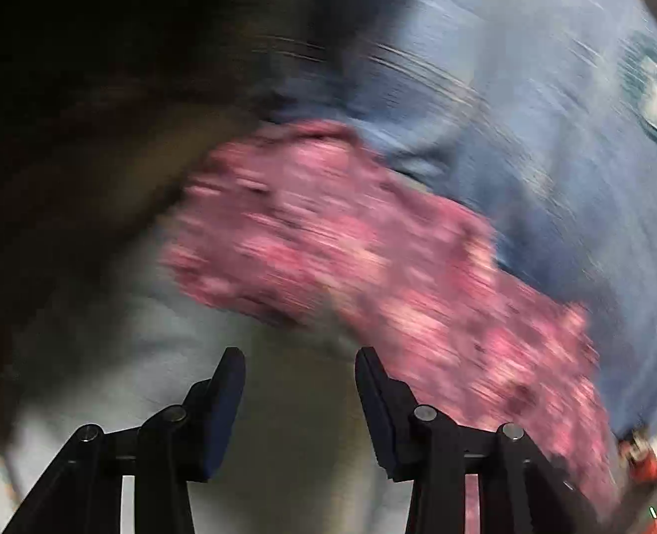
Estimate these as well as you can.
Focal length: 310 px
The offset in depth of the point at x=467, y=257 relative to the point at x=186, y=163 is 76 millimetres.
Comparing the point at x=248, y=304 with the point at x=469, y=313, the nearer to the camera is the point at x=248, y=304.
The distance between the lens and the point at x=540, y=347 is 239 millimetres.
The point at x=120, y=396 is at a depth of 111 millimetres.
Looking through the camera, the point at x=231, y=187 is about 170 millimetres away.
